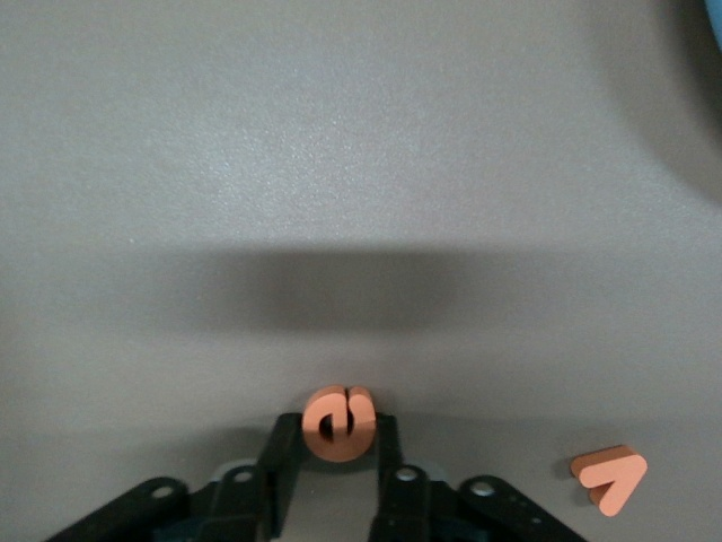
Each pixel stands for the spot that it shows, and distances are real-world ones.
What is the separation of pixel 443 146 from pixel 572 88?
1.94 inches

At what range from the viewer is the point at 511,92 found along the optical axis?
14.9cm

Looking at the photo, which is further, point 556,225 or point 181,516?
point 556,225

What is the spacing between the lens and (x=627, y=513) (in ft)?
0.55

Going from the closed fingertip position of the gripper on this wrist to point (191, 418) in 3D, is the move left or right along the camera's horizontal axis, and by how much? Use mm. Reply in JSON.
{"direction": "left", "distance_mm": 51}

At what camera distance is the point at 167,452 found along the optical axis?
154 millimetres

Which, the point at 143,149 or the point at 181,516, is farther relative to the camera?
the point at 143,149

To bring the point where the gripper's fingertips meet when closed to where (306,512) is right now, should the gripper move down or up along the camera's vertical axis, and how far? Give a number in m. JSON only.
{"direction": "down", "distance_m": 0.025}

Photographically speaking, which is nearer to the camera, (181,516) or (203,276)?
(181,516)

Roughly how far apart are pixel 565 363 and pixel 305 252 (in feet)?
0.34

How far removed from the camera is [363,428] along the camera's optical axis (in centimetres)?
15.0

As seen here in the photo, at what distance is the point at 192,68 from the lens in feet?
0.46

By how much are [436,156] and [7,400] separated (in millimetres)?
169

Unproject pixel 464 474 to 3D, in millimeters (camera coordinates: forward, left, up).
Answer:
(163, -37, -74)

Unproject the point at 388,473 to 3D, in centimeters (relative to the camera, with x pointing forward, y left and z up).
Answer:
(11.9, -0.7, -5.4)

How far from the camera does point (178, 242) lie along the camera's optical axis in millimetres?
147

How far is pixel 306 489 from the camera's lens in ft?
0.52

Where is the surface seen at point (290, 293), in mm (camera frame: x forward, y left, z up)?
(151, 26, -6)

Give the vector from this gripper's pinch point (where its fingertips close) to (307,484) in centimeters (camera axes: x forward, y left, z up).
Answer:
(-0.5, 1.1, -1.4)

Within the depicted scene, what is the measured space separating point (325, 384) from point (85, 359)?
3.26 inches

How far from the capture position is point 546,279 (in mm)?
157

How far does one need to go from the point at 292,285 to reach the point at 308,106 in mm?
60

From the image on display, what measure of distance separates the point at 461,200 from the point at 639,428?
11.1 cm

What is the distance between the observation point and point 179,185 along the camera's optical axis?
145 millimetres

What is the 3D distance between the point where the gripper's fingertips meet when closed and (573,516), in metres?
0.10
